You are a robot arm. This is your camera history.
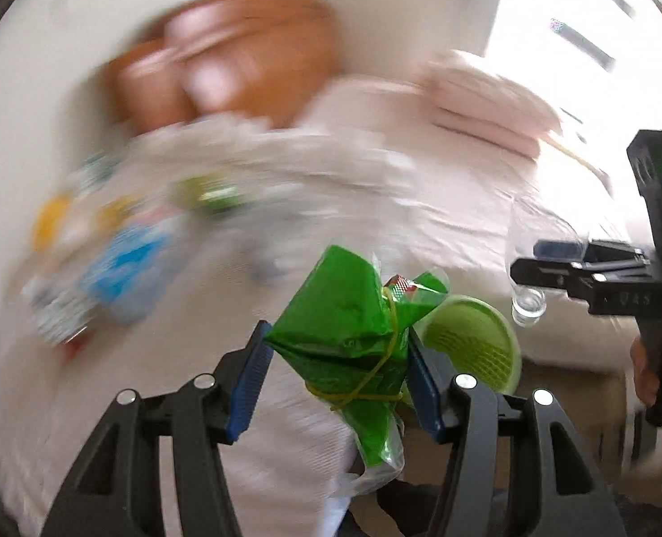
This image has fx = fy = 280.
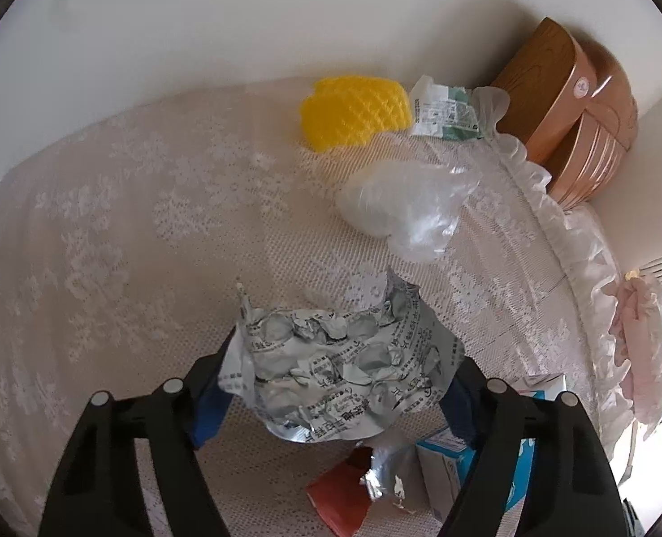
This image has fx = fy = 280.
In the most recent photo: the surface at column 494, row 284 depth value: 19 centimetres
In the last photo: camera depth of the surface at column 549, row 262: 22 centimetres
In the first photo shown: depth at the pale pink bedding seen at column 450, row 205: 79 centimetres
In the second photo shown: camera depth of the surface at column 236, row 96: 20 centimetres
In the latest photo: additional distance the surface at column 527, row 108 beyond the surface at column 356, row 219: 8 centimetres
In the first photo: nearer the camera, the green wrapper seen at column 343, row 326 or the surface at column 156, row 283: The green wrapper seen at column 343, row 326
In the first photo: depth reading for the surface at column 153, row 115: 40 centimetres
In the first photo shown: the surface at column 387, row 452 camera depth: 10 centimetres
